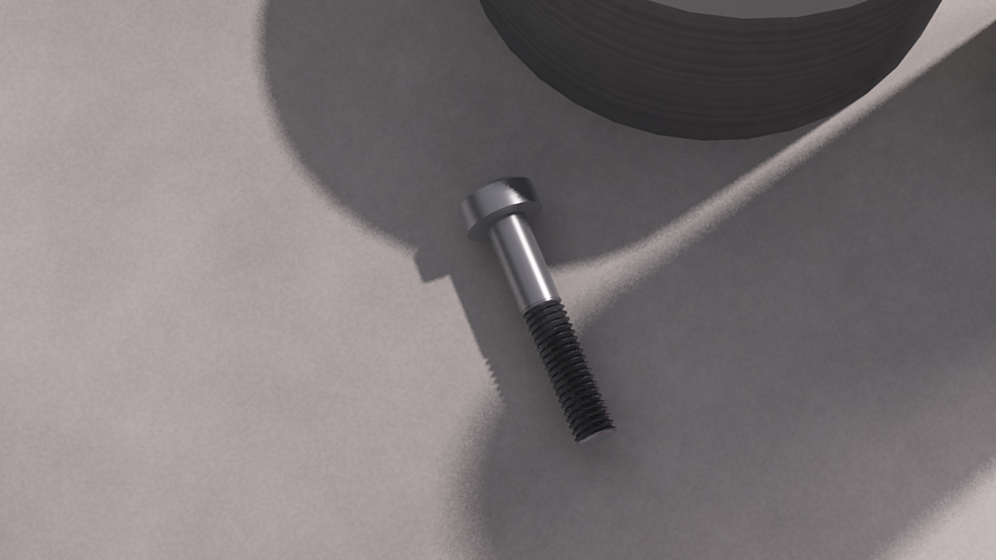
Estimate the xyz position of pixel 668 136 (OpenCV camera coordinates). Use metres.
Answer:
(0.033, -0.028, 0.268)

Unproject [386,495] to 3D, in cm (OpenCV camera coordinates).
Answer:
(-2.0, 3.9, 24.6)

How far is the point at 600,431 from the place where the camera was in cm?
23.8

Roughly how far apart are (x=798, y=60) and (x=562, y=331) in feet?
0.207

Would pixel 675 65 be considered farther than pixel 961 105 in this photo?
No

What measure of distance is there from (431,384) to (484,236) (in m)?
0.030

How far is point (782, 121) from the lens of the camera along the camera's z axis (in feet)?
0.864

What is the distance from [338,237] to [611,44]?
0.064 m

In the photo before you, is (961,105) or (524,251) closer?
(524,251)

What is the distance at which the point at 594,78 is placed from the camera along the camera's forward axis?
0.844ft

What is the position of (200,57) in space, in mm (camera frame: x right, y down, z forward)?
(-60, -45, 274)

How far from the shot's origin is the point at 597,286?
25.9 cm

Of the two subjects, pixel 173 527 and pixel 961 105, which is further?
pixel 961 105

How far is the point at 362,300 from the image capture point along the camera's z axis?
0.846 feet

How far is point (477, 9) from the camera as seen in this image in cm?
27.8

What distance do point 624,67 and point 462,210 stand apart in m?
0.040

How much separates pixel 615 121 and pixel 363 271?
0.190 feet

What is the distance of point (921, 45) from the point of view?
0.902 ft

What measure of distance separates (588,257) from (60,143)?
4.17 inches

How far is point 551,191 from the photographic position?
0.869 feet

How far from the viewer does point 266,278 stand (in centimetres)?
25.9
